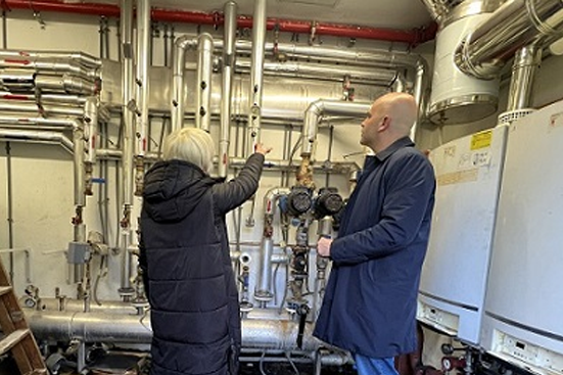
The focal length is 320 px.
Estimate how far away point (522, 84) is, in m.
1.497
